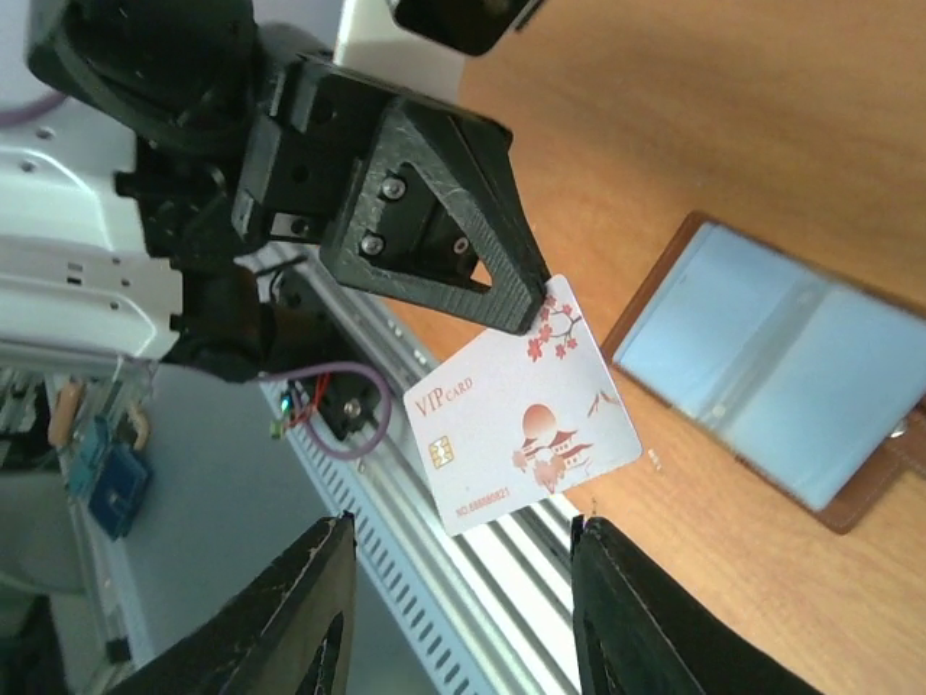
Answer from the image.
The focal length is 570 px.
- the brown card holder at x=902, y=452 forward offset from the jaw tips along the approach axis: 13.0 centimetres
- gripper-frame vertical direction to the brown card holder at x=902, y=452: down
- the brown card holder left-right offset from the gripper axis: 19.0 centimetres to the right
